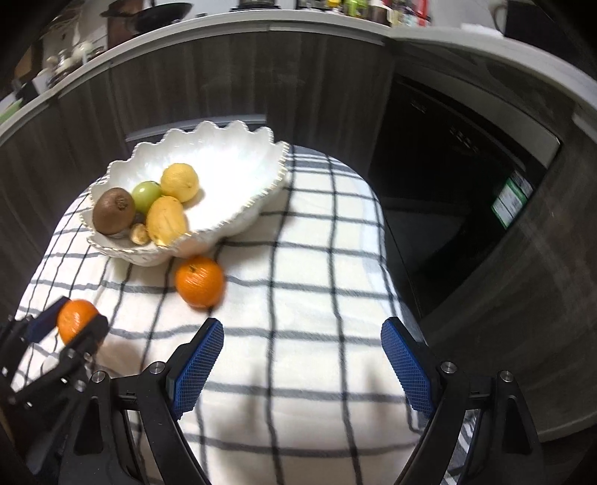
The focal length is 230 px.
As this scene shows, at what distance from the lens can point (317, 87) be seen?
1.981 feet

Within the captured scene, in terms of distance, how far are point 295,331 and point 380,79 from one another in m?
0.804

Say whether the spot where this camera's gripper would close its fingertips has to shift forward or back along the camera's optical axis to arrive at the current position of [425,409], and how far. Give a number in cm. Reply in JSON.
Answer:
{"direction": "back", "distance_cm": 7.1}

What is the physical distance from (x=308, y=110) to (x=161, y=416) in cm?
83.7

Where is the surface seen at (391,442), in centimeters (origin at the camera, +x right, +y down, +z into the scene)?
(7.6, 15.5, 13.6)

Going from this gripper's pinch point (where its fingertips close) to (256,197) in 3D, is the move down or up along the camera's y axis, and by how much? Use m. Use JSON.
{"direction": "up", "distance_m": 0.091}

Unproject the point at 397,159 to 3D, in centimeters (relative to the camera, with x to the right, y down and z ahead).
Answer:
(29.0, -29.9, 61.3)

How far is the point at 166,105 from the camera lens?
57.7cm

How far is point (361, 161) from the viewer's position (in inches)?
33.29

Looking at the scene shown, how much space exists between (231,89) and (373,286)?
748 millimetres

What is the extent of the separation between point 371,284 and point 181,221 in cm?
22.1

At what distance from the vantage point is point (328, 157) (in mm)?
399

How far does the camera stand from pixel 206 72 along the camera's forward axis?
51.8 cm

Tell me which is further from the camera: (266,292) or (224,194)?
(224,194)

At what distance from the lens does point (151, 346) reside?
0.174 metres

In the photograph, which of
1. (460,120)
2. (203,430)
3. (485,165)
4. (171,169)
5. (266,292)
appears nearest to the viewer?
(203,430)

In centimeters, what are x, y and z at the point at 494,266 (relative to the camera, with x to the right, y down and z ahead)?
(32.1, 1.5, 28.3)

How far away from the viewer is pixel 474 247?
1.110 ft

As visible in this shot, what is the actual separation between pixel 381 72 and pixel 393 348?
0.826m

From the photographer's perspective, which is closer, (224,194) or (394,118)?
(224,194)

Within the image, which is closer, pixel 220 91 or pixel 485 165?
pixel 485 165

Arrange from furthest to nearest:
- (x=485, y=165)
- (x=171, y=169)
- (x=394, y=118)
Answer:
(x=394, y=118), (x=485, y=165), (x=171, y=169)

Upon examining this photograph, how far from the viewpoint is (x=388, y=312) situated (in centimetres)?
21.7

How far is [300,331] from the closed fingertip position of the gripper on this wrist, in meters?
0.077

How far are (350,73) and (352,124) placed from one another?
0.654 ft

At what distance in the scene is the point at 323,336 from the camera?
0.198 metres

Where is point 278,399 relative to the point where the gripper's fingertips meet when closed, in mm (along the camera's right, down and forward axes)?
(-20, 78, 32)
